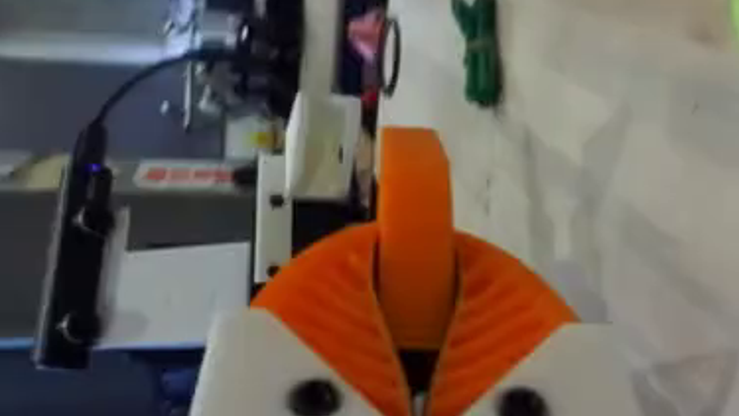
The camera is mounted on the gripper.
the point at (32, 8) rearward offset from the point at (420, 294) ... 470.2 cm
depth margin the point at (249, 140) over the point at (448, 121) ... 422.6 cm
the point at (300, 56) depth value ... 279.7 cm
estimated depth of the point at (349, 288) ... 17.2 cm
